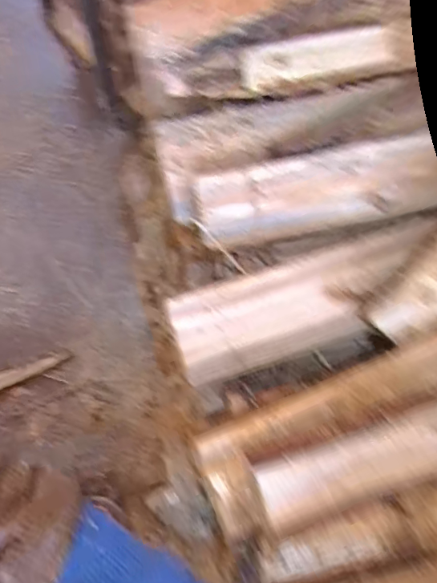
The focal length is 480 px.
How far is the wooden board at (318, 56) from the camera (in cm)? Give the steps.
Edge pixels: (240, 76), (392, 44)
Real span: about 12.7 cm
Span in pixels = sqrt((392 - 240)^2 + (76 - 44)^2) = 155 px
Distance = focal length * real span / span in pixels = 480 * 12.7 / 155 = 39.3 cm
